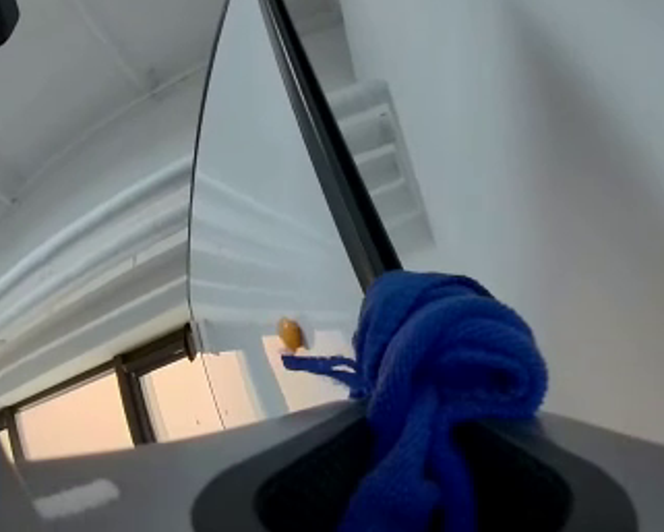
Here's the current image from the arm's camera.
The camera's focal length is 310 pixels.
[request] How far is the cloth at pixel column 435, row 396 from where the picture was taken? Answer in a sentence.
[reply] The cloth at pixel column 435, row 396 appears at a camera distance of 9.1 cm.
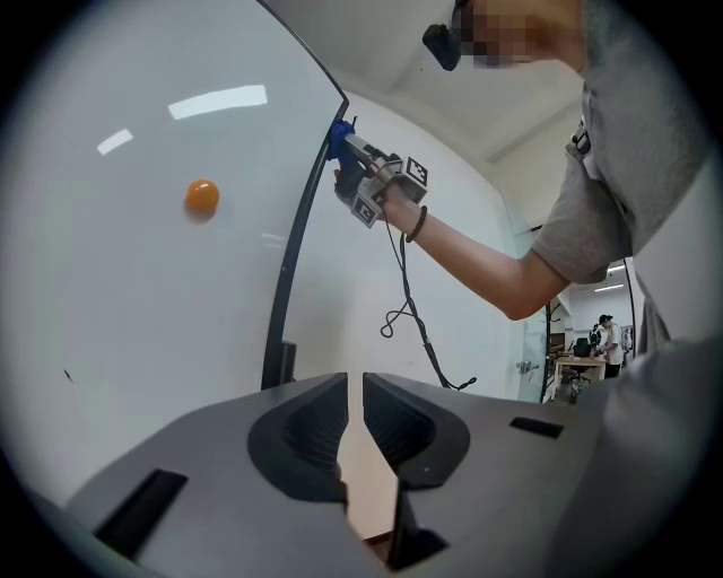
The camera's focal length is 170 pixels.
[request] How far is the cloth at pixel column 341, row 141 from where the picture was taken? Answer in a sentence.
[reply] The cloth at pixel column 341, row 141 appears at a camera distance of 27.6 cm.
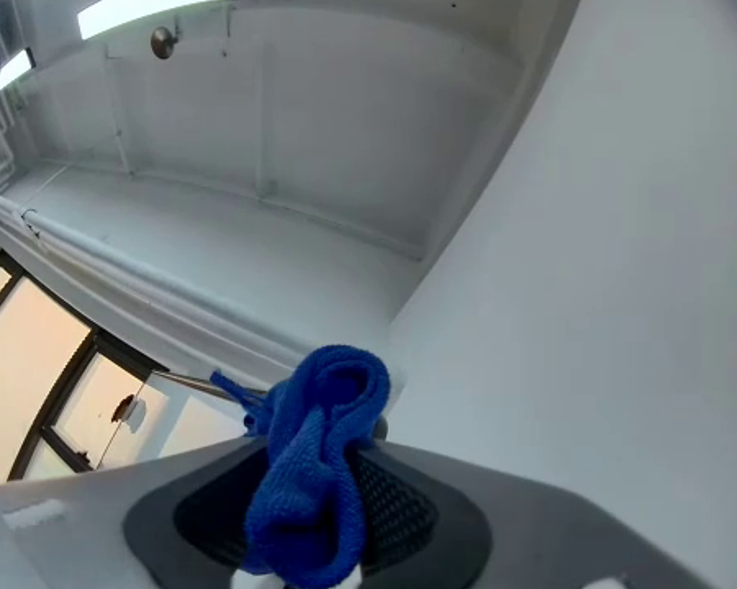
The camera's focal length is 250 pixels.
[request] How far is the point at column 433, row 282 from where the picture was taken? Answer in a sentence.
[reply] The point at column 433, row 282 appears at a camera distance of 108.7 cm.
